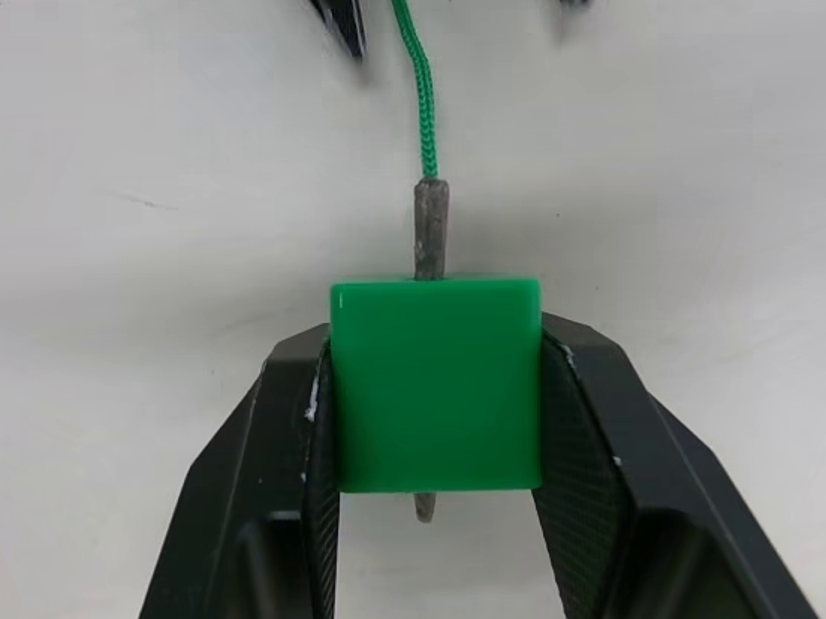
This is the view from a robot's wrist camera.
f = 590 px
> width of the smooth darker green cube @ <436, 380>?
2.7 cm.
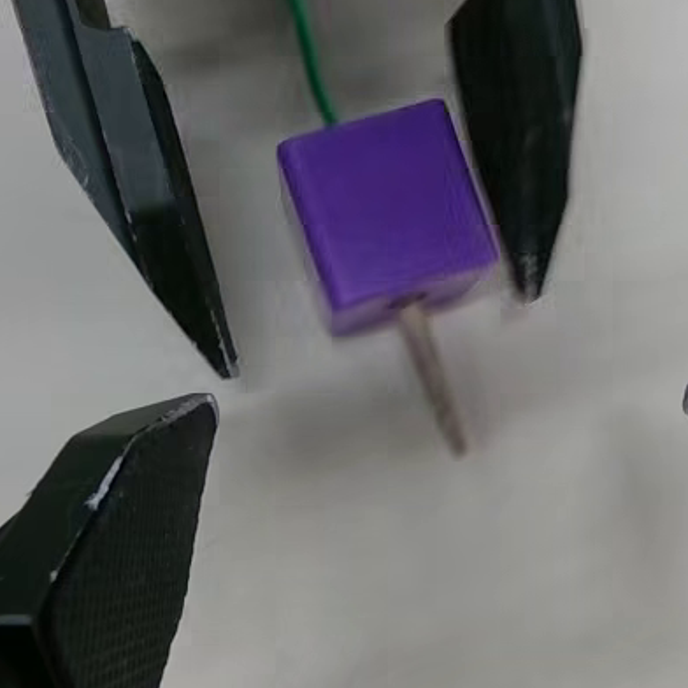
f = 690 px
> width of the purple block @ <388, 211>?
2.9 cm.
